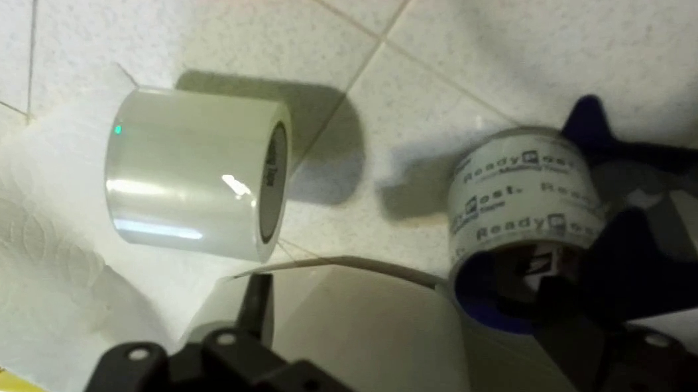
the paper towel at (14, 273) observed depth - 24.9 cm
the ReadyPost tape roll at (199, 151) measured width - 6.6 cm
